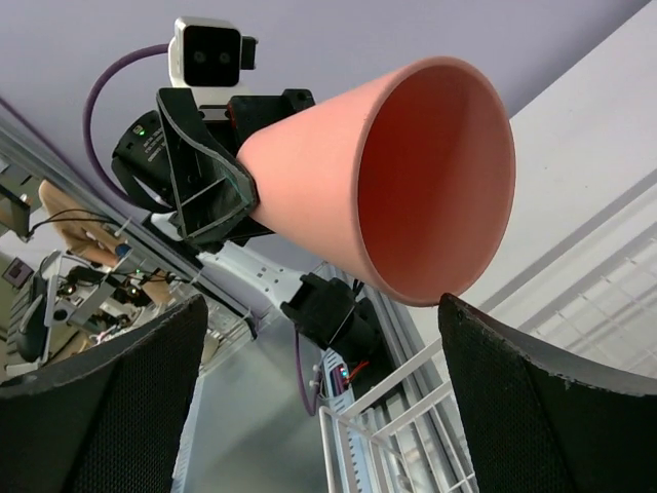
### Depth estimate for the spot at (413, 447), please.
44.4 centimeters.

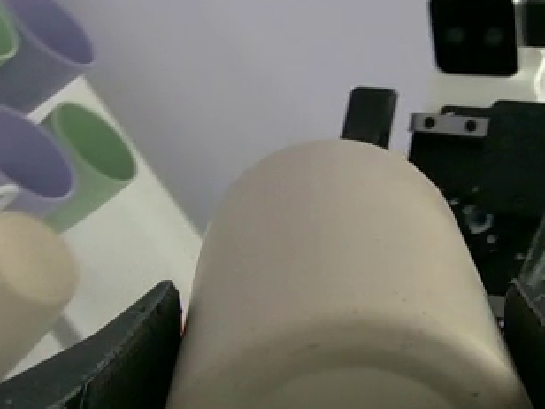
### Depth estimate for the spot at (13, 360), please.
34.2 centimeters.

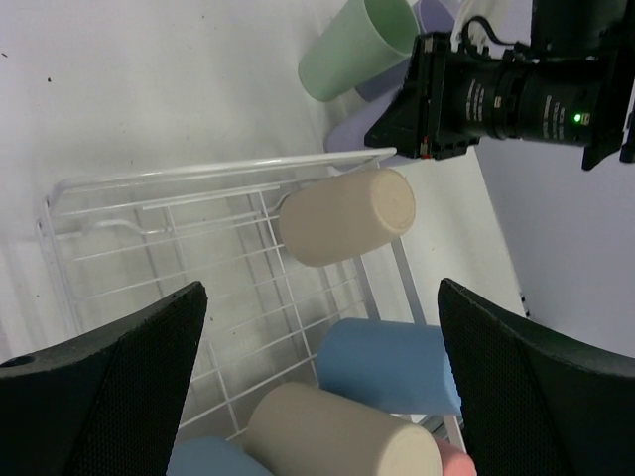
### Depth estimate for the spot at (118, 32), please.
34.5 centimeters.

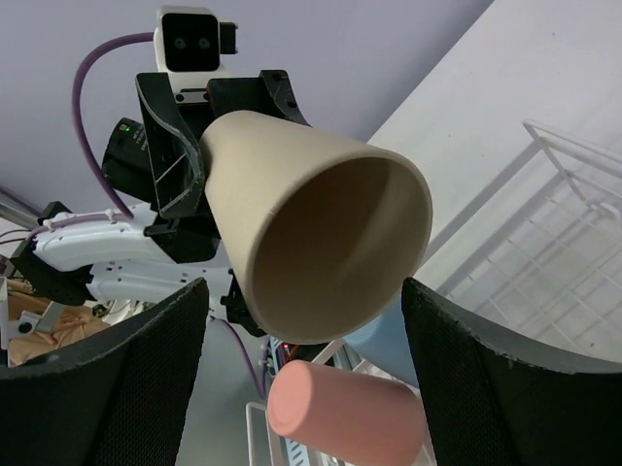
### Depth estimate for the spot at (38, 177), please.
71.0 centimeters.

